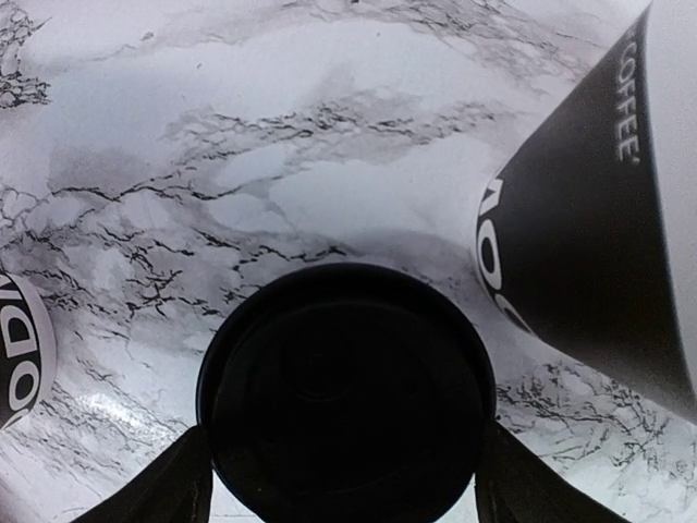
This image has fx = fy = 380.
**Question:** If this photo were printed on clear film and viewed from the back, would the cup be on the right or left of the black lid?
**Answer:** Right.

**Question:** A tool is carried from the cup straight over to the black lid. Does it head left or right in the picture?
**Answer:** Right.

